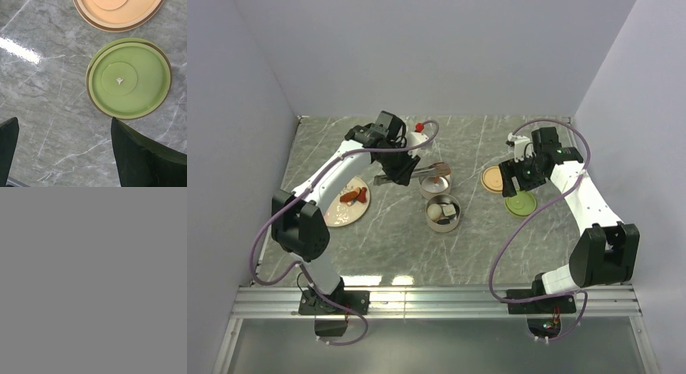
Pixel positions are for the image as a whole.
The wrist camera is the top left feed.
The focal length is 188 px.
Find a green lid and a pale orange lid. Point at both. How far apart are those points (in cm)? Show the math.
Green lid: pixel (128, 79), depth ≈ 24.9 cm
Pale orange lid: pixel (119, 5), depth ≈ 21.9 cm
Offset in the image plane ≈ 8.6 cm
Depth offset = 24.9 - 21.9 = 3.0 cm
Distance = sqrt(offset in the image plane^2 + depth offset^2) = sqrt(8.6^2 + 3.0^2) = 9.1 cm
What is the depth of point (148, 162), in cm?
7.6
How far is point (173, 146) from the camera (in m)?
0.290
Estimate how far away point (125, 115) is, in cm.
27.1
